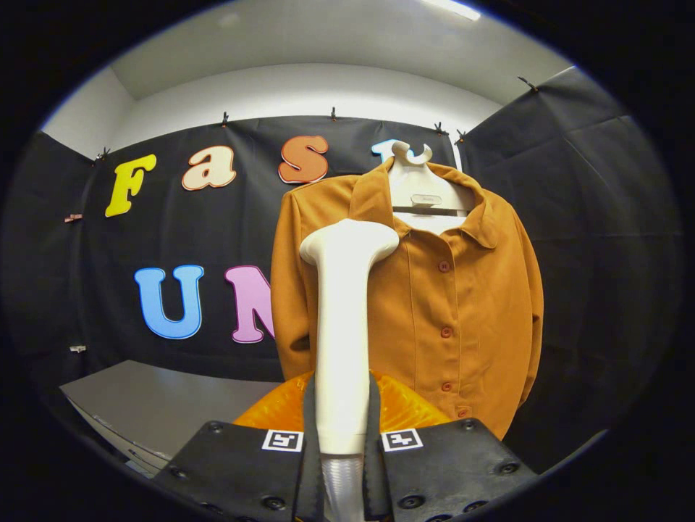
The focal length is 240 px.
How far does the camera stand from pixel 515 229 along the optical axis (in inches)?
13.02

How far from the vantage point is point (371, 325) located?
272mm

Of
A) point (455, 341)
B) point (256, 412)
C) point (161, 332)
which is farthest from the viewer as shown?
point (161, 332)

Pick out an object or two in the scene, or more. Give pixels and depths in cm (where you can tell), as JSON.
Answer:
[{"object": "table", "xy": [165, 406]}, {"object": "smooth plastic hanger", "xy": [420, 190]}, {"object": "steamer", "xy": [342, 325]}, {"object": "shirt", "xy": [455, 290], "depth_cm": 28.7}]

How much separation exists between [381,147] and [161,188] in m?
0.987

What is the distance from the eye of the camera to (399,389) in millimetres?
102

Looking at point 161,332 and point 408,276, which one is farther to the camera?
point 161,332

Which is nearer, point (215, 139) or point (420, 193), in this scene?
point (420, 193)

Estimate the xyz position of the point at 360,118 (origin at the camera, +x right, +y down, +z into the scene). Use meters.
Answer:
(0.066, -0.805, 0.967)

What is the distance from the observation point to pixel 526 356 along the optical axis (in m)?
0.280

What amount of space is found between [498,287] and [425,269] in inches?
5.01

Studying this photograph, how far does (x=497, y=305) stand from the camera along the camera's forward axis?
0.953 feet

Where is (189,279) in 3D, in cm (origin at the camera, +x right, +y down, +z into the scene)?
(-57.8, 7.1, 72.8)

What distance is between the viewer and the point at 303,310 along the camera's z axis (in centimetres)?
27.5

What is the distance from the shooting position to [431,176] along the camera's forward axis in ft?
1.120

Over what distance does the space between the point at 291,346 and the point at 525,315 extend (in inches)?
13.93

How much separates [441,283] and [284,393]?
24.6 cm

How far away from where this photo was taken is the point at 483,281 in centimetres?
29.7
